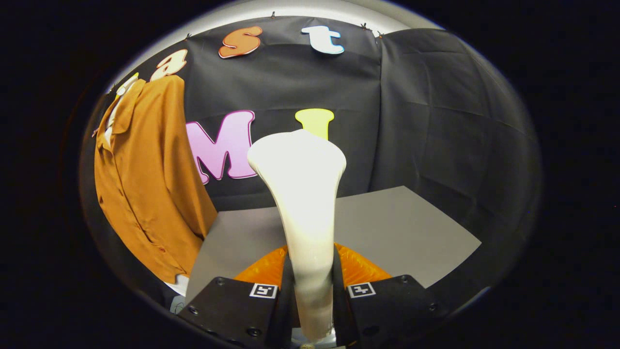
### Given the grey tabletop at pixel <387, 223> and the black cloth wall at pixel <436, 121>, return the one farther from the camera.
the black cloth wall

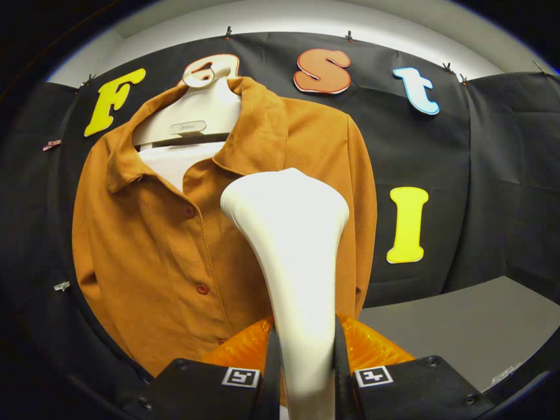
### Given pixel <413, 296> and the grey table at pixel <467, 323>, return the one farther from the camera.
pixel <413, 296>

